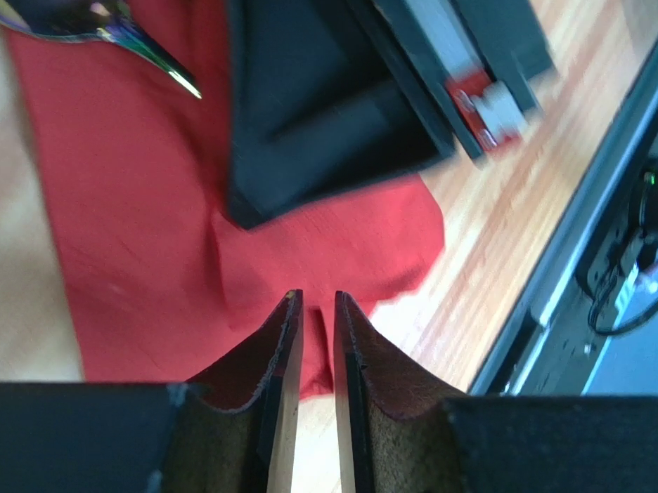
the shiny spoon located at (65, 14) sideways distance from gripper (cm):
6.7 left
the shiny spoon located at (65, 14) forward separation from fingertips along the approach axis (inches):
1.7
